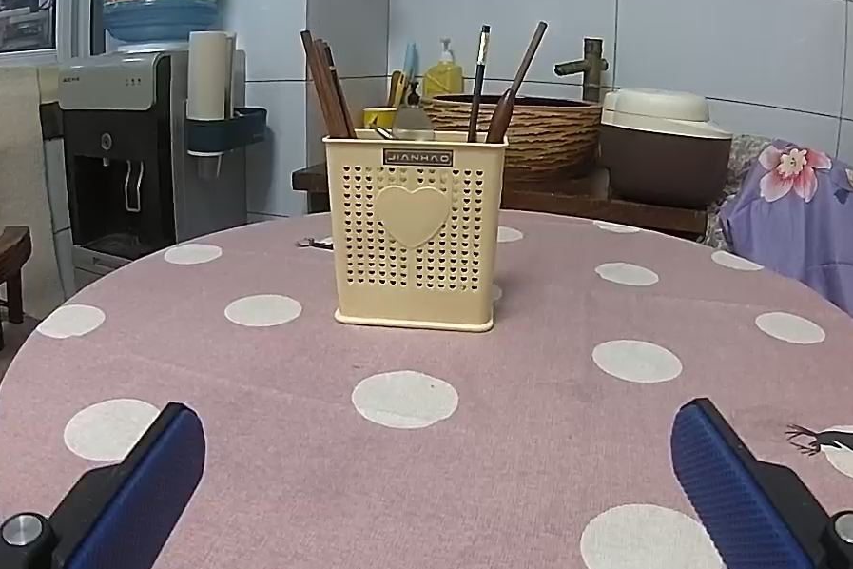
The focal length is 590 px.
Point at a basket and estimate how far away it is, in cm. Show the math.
Position in the image: (414, 206)
Endpoints: (403, 325), (415, 141)
Size in pixels = √((415 − 403)² + (325 − 141)²) = 184 px
True size ≈ 15.4 cm
Distance = focal length × true size ÷ size in pixels = 590 × 15.4 ÷ 184 = 49.4 cm
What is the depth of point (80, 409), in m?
0.335
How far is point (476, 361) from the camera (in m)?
0.436
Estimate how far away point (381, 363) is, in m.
0.429
